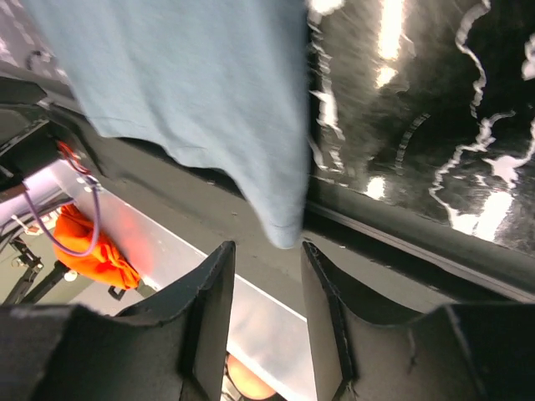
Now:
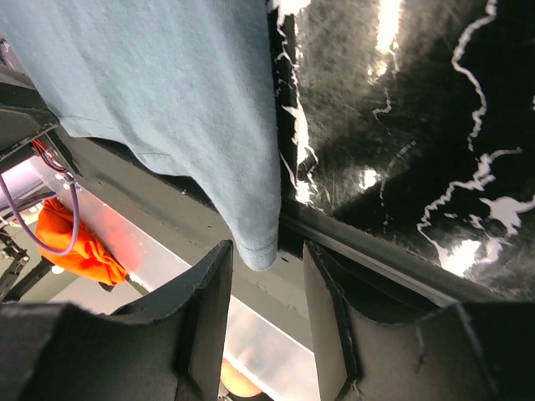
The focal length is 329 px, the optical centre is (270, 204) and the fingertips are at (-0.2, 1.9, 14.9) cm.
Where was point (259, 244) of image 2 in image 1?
[286, 221]
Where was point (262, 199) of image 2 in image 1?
[292, 177]
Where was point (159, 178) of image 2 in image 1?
[188, 171]
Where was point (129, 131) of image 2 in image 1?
[164, 127]
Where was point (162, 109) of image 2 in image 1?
[200, 101]
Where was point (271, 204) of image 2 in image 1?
[299, 181]
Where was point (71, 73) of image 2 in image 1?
[111, 75]
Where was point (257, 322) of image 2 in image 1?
[276, 311]
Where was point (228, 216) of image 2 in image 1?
[259, 197]
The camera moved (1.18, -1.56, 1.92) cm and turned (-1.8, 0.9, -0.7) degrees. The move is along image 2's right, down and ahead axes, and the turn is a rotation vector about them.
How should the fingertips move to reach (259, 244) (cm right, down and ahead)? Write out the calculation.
Match in image 1: (286, 221)
Lens distortion: small
With the camera's turn undone = (286, 221) rotated by (1.8, -0.9, 0.7) degrees = (281, 211)
Parallax in y = 211 − 244 = -33 px
Pixels from centre = 211 − 204 = 7 px
Depth = (focal length × move down − pixels from centre × move ahead) / parallax = (329 × (-1.56) − 7 × 1.92) / (-33) = (-513.24 − 13.44) / (-33) = -526.68 / (-33) = 16.0 cm
Right of the camera = (x − centre x) × depth / focal length = (259 − 270) × 16.0 / 329 = -0.5 cm
Down from the camera = (y − centre y) × depth / focal length = (244 − 204) × 16.0 / 329 = 1.9 cm
Offset = (right, down, depth) − fingertips = (-0.5, 1.9, 16.0) − (-0.2, 1.9, 14.9) = (-0.3, 0.0, 1.1) cm
Between the fingers? maybe
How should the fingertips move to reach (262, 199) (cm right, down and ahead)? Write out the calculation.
Match in image 1: (292, 177)
Lens distortion: small
With the camera's turn undone = (292, 177) rotated by (1.8, -0.9, 0.7) degrees = (287, 167)
Parallax in y = 167 − 199 = -32 px
Pixels from centre = 167 − 204 = -37 px
Depth = (focal length × move down − pixels from centre × move ahead) / parallax = (329 × (-1.56) − (-37) × 1.92) / (-32) = (-513.24 − (-71.04)) / (-32) = -442.2 / (-32) = 13.8 cm
Right of the camera = (x − centre x) × depth / focal length = (262 − 270) × 13.8 / 329 = -0.3 cm
Down from the camera = (y − centre y) × depth / focal length = (199 − 204) × 13.8 / 329 = -0.2 cm
Offset = (right, down, depth) − fingertips = (-0.3, -0.2, 13.8) − (-0.2, 1.9, 14.9) = (-0.1, -2.1, -1.1) cm
Between the fingers? no
